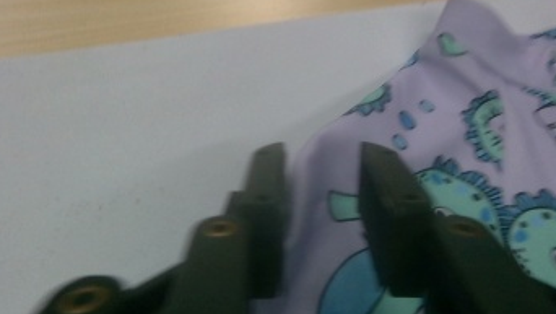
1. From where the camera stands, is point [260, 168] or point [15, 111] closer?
point [260, 168]
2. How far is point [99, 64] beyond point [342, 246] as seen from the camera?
around 48 mm
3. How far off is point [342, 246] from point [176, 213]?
around 56 mm
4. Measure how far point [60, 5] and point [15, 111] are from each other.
around 85 mm
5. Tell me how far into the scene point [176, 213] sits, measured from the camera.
around 119 mm
